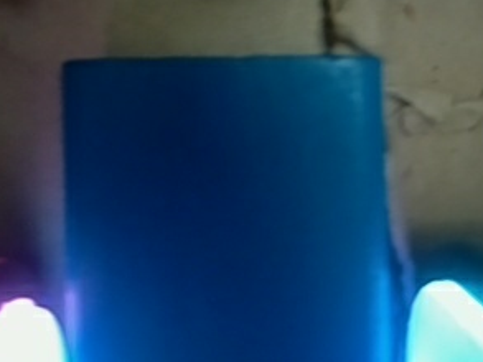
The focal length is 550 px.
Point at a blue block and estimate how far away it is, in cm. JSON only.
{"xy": [231, 290], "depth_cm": 6.5}
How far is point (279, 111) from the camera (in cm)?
6.6
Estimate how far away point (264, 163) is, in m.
0.065
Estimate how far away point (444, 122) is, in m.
0.076
